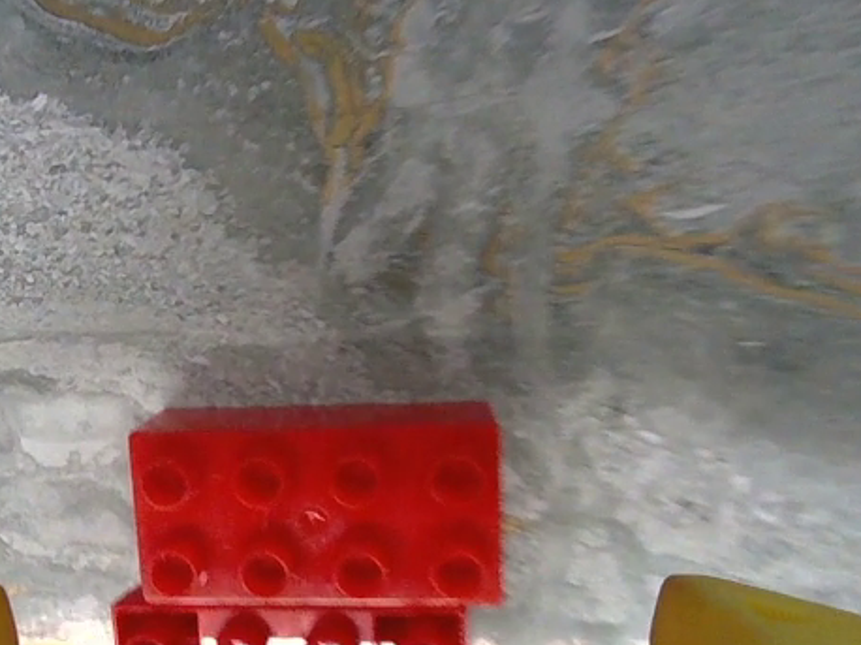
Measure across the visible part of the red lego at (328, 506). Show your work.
True size ≈ 6.1 cm
Opposite edges: (135, 510), (498, 503)
Size in the image = √((498 - 135)² + (510 - 503)²) = 363 px
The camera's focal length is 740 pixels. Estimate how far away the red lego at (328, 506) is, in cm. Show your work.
Depth = focal length · true size / size in the image = 740 · 6.1 / 363 = 12.4 cm
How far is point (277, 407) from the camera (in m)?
0.141
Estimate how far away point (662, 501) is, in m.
0.137
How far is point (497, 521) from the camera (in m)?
0.121
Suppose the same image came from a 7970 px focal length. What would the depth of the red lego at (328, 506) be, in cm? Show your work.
Depth = focal length · true size / size in the image = 7970 · 6.1 / 363 = 133.9 cm
